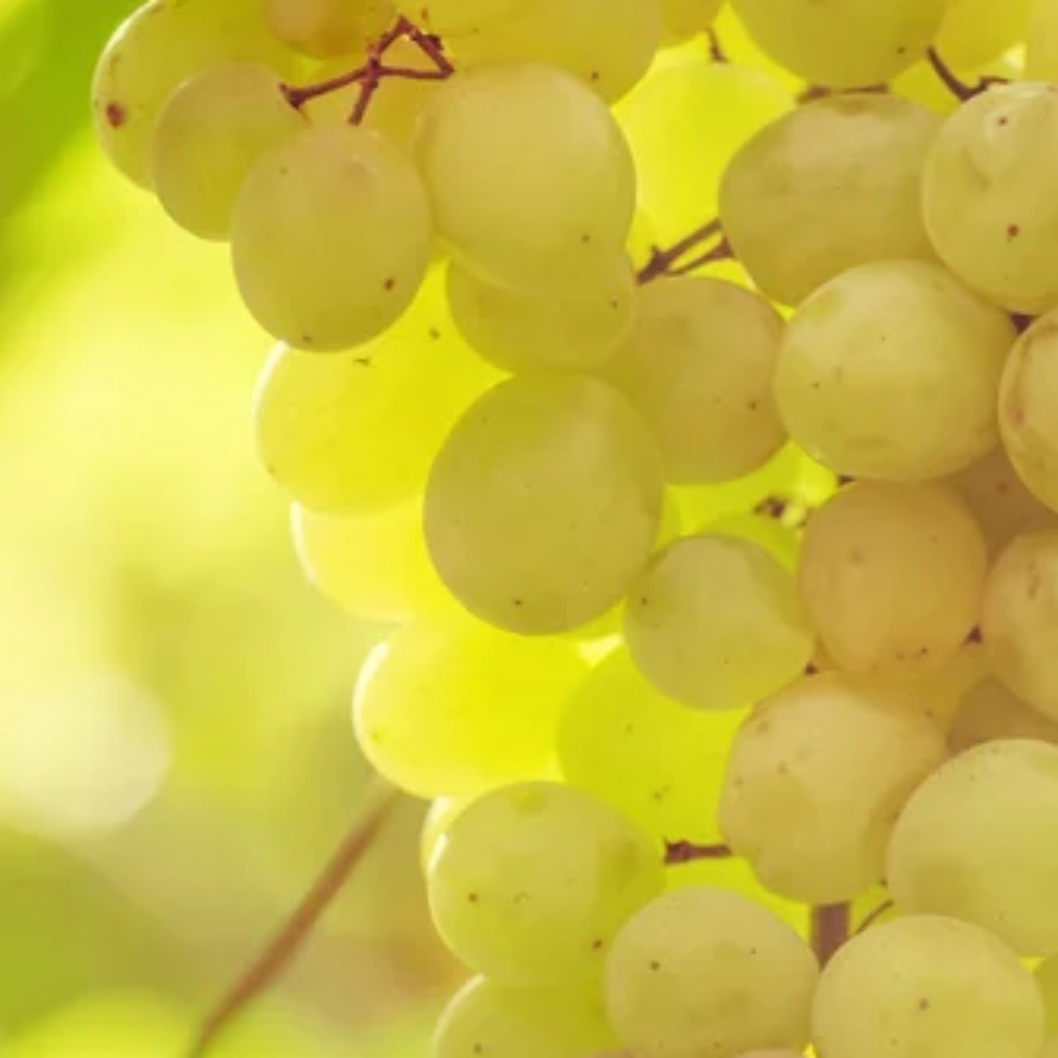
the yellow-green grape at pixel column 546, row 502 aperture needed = 1.6 centimeters
